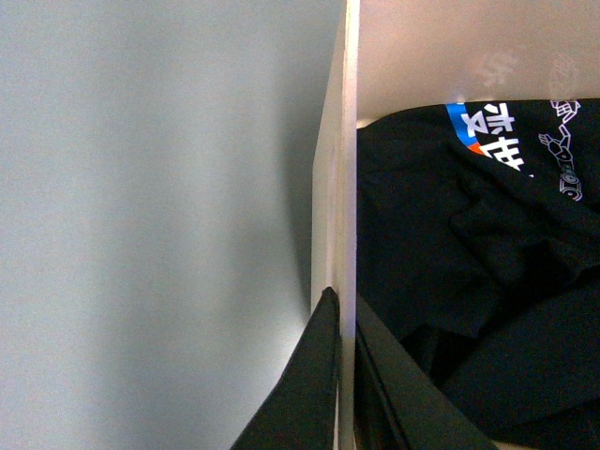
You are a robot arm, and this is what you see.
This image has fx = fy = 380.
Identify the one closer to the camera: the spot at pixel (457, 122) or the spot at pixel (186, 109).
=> the spot at pixel (457, 122)
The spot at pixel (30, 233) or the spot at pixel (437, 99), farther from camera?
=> the spot at pixel (30, 233)
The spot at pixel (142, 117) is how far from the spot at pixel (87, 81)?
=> 6.6 cm
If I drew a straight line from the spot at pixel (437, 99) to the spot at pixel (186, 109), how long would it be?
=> 23.2 cm
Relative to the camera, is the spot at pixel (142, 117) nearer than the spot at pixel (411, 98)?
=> no
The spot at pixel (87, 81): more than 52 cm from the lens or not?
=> no
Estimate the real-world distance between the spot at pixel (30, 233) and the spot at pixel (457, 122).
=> 38.6 cm
